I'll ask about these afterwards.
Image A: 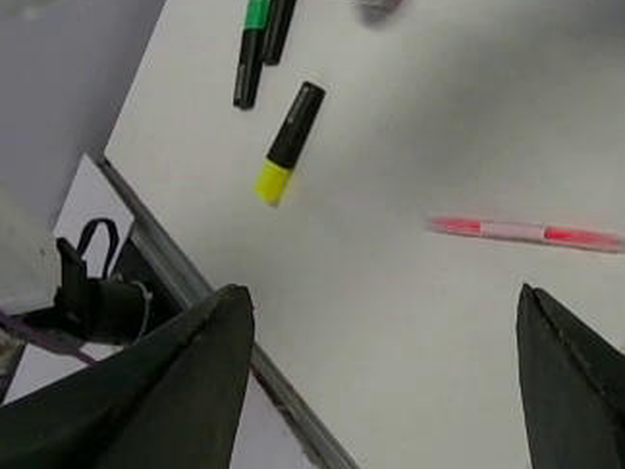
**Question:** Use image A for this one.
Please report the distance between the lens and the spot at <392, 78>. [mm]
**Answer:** 567 mm

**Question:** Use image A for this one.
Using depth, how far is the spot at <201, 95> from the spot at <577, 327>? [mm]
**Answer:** 712 mm

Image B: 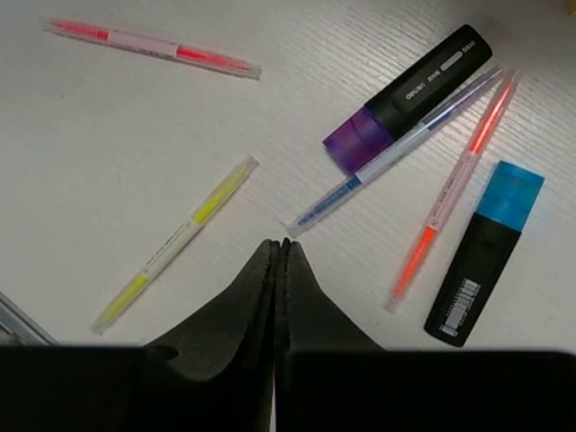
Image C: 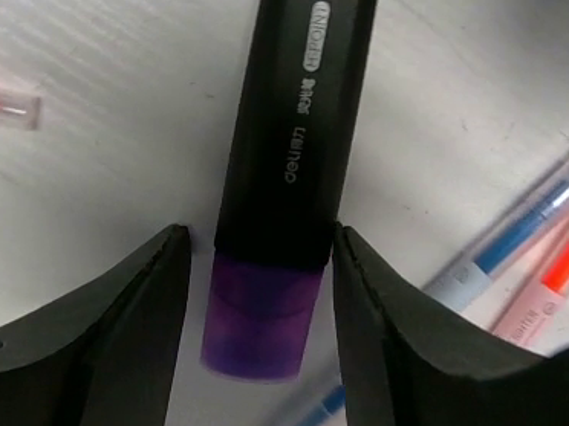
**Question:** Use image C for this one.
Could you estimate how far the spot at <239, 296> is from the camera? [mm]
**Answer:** 140 mm

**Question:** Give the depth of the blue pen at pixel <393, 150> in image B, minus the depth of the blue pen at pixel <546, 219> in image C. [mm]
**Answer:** 154 mm

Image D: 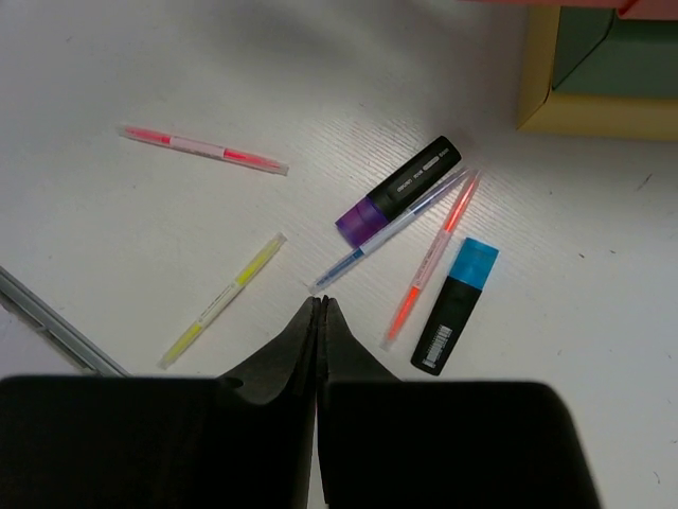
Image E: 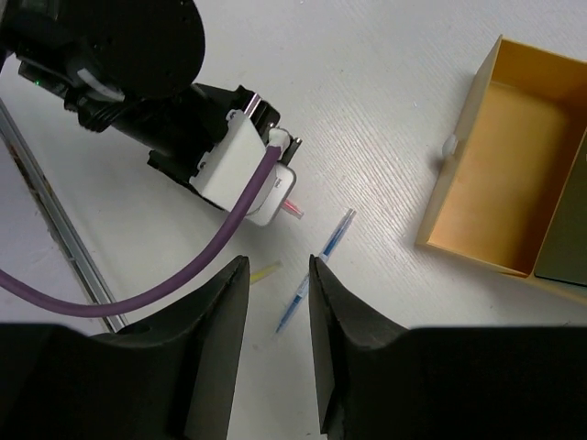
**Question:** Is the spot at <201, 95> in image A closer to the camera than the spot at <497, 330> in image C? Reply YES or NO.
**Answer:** NO

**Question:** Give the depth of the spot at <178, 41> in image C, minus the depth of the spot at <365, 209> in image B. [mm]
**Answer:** -189 mm

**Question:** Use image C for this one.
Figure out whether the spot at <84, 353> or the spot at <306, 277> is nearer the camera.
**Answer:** the spot at <84, 353>

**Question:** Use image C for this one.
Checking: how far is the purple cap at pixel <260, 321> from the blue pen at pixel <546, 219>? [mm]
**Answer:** 78 mm

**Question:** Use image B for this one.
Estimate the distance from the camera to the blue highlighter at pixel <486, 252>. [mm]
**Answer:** 294 mm

